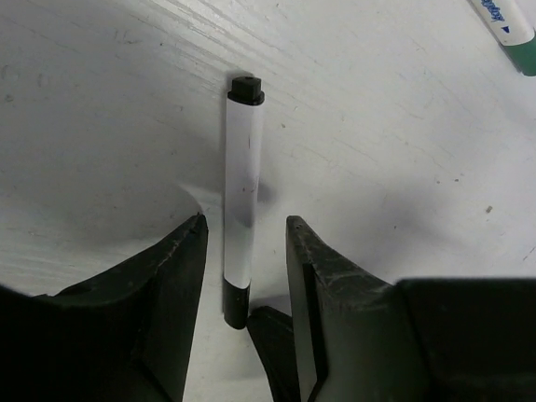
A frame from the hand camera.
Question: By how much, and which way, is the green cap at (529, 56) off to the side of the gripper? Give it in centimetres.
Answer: 13.1 cm to the right

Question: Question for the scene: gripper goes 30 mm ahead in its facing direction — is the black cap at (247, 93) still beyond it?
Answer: No

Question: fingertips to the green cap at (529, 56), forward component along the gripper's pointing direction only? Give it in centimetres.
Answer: 7.1 cm

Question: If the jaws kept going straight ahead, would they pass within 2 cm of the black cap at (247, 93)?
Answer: No

